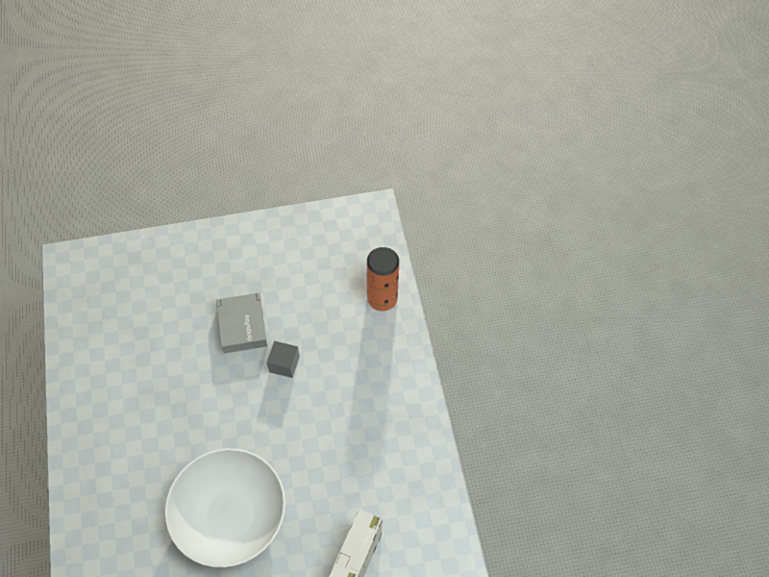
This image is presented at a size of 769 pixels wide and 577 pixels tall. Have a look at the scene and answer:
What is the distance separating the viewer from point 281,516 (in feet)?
4.394

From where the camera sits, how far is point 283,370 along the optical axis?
1482mm

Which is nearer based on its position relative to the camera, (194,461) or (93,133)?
(194,461)

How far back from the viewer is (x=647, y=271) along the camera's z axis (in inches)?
94.00

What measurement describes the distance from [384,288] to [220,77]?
56.62 inches

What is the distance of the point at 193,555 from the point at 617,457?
117.1cm

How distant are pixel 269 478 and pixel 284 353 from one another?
0.677ft

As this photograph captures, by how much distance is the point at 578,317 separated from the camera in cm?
232.2

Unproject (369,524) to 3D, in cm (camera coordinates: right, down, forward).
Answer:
(-2.1, 33.6, 129.3)

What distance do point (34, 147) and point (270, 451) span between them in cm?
152.5

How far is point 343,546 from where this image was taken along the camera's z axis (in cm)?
127.8

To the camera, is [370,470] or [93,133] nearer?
[370,470]

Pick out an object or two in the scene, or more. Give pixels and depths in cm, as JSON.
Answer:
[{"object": "bowl", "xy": [225, 507], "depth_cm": 139.5}, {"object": "can", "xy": [383, 278], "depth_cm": 145.4}]

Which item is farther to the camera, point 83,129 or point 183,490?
point 83,129

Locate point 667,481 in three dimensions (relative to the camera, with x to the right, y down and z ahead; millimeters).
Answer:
(662, 451, 2122)

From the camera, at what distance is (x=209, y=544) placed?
4.468ft

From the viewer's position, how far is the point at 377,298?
1519 mm

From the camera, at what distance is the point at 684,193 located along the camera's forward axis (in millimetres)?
2505
